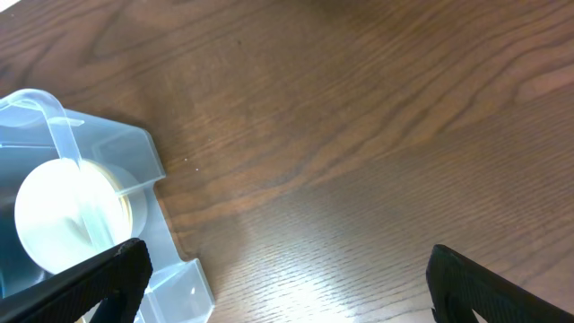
Prompt: how far sideways is the container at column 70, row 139 from the tool tip
I need it in meters.
Response: Left: 0.159 m

Prompt: If we only count the gripper's forward direction, how far is the container from the fingertips? I need it in meters.
Response: Roughly 0.127 m

